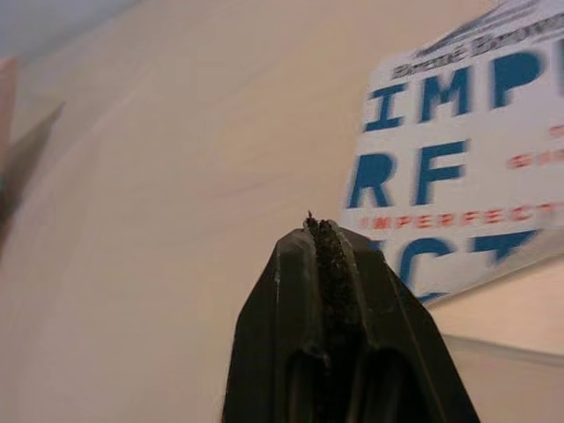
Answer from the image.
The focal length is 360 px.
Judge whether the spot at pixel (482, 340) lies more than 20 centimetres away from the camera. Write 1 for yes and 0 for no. 0
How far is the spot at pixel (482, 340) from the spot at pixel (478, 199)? around 4.8 centimetres
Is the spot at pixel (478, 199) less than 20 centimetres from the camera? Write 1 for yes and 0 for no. 1
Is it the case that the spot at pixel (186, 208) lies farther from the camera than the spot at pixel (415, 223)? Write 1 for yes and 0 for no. 1
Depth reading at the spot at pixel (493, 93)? around 14.9 centimetres
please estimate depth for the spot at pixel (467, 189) around 13.2 centimetres
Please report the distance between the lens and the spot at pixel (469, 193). around 13.1 centimetres
